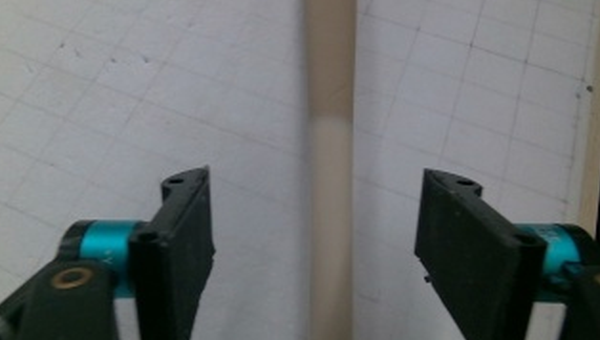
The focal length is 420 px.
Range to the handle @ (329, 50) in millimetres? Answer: approx. 176mm
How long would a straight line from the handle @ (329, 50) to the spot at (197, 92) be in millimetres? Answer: approx. 58mm
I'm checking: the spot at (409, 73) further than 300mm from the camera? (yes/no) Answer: no
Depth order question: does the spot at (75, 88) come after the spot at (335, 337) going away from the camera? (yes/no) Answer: yes
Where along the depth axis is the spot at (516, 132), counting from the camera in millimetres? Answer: approx. 168mm
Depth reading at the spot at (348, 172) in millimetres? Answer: approx. 155mm
